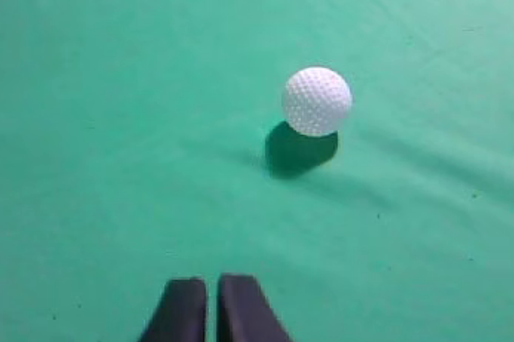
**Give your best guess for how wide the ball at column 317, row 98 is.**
0.038 m

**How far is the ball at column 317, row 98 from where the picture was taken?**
0.402 m

